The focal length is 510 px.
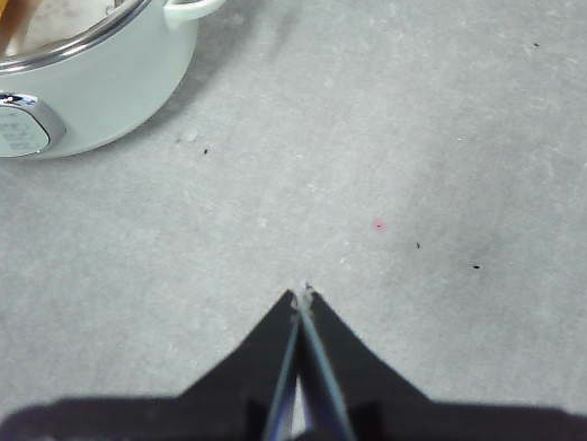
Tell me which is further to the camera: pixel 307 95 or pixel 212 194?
pixel 307 95

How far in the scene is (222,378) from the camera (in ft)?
0.282

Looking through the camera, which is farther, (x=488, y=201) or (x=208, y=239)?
(x=488, y=201)

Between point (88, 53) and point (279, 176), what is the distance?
18.2 cm

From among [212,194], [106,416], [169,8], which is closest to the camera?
[106,416]

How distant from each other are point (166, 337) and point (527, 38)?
0.445 metres

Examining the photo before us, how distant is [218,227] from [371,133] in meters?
0.161

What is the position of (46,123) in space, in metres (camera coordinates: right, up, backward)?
(-0.156, 0.062, -0.326)

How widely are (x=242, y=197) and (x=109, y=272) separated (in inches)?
4.61

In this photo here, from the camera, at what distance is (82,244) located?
15.57 inches

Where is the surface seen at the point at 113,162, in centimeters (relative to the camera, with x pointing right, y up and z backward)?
(-14.6, 4.7, -41.6)

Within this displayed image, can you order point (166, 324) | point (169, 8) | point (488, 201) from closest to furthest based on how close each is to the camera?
1. point (169, 8)
2. point (166, 324)
3. point (488, 201)

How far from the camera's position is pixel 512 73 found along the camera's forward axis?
19.37 inches

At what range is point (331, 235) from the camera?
42.3cm

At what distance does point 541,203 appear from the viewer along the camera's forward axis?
0.456 m

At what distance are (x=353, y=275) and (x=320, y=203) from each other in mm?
66

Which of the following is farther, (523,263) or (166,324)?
(523,263)

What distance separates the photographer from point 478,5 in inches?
20.07

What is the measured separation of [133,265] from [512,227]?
321mm

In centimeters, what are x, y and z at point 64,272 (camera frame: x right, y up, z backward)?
(-17.1, -3.9, -38.8)

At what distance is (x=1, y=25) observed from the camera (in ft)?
1.172

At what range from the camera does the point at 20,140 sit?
0.333 metres

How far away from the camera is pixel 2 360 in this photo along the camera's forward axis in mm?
366
